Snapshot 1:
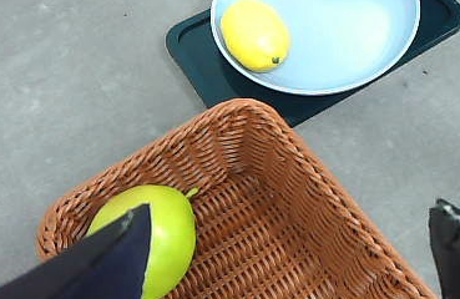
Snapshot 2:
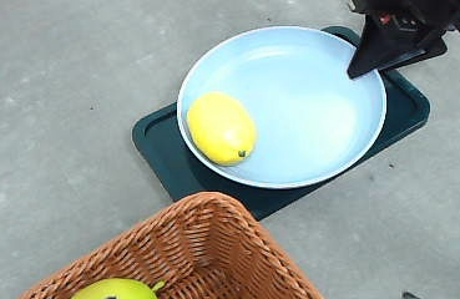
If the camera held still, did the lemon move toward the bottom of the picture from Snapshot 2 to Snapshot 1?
no
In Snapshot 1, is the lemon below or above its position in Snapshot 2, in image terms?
above
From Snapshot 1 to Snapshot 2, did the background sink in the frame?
yes
